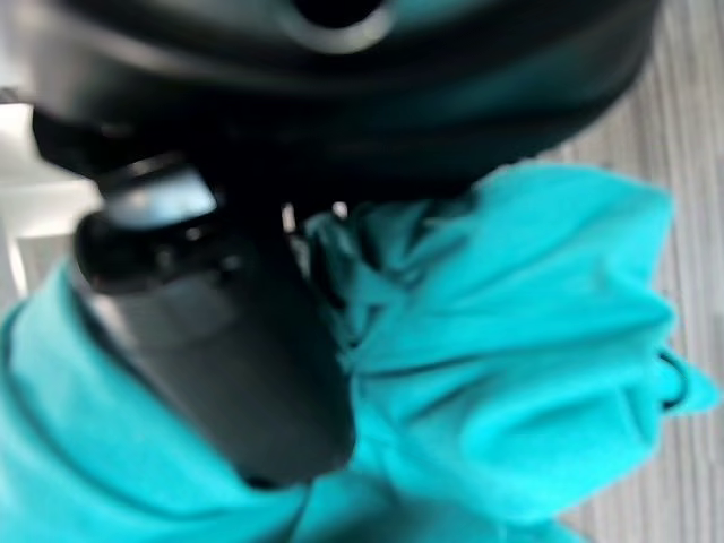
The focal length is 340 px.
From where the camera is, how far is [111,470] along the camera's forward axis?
3.52 inches

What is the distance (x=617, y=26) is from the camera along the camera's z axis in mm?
71

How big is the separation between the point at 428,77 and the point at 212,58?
0.155 ft

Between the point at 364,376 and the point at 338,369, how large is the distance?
12mm

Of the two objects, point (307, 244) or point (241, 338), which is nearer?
point (241, 338)

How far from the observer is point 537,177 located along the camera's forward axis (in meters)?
0.109

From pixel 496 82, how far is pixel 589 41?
0.069 ft

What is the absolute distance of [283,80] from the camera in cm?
6.8

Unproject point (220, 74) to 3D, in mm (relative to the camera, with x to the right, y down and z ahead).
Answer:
(-26, -38, 62)

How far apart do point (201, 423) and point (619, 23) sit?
128 mm

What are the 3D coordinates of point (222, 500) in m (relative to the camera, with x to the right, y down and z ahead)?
(-0.039, 0.061, 0.095)

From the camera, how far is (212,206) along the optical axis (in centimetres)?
6.4

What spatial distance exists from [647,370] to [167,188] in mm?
127

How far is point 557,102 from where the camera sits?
0.097 metres

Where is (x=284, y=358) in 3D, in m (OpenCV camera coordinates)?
(-0.017, 0.017, 0.077)

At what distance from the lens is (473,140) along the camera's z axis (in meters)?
0.098

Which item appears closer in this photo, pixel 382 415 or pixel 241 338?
pixel 241 338

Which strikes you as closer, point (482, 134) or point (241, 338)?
point (241, 338)

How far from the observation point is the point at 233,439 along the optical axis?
0.084 meters

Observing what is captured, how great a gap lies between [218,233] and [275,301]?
1.8cm

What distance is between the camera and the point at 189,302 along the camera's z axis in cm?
6.4
